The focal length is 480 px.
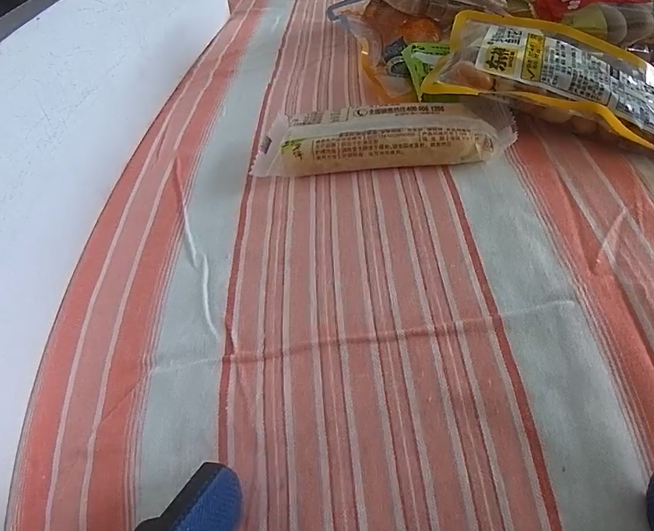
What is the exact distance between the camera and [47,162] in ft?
0.561

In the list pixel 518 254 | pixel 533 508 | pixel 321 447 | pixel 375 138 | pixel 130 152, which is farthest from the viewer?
pixel 130 152

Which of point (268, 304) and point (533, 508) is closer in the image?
point (533, 508)

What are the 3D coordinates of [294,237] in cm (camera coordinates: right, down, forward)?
(-1.2, -1.0, 17.0)

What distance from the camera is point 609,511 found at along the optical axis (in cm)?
8.6

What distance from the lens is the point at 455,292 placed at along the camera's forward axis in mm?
140

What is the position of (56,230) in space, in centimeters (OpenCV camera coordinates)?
(-11.4, -1.8, 17.7)

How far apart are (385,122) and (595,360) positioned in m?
0.120

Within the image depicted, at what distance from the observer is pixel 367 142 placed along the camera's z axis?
18.3cm

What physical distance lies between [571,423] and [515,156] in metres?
0.117

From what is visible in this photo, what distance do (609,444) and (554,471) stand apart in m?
0.017

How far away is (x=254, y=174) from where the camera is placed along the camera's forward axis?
0.667 ft

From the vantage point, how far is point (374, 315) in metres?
0.140

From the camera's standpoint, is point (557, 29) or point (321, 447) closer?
point (321, 447)

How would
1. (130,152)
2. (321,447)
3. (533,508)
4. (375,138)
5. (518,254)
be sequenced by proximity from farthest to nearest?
(130,152) > (375,138) > (518,254) > (321,447) > (533,508)

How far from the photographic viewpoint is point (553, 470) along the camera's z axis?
97 millimetres

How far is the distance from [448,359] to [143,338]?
0.326 feet

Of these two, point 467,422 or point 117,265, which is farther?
point 117,265

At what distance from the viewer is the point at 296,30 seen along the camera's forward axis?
337 millimetres

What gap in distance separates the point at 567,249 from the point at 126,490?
0.155m

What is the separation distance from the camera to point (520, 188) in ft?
0.551

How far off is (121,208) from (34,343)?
0.078 meters

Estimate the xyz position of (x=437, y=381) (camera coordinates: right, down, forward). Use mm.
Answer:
(29, 30, 121)
